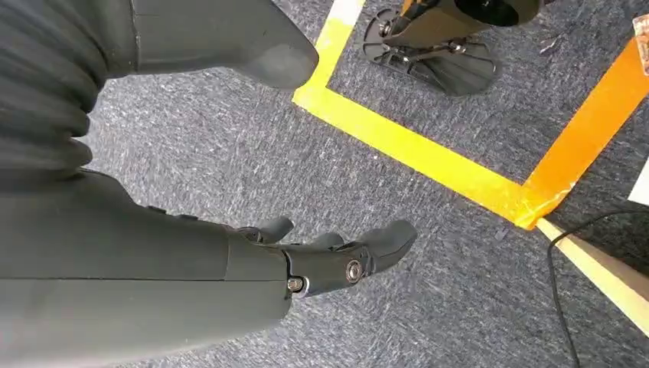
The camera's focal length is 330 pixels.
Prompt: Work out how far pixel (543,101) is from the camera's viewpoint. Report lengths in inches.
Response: 19.4

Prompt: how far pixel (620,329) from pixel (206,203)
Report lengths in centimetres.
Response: 78.7

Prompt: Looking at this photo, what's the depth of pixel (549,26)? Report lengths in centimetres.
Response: 48.0

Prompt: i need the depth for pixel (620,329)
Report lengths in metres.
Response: 0.491

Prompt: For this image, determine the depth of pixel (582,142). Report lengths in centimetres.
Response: 48.1

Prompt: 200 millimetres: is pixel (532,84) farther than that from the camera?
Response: yes

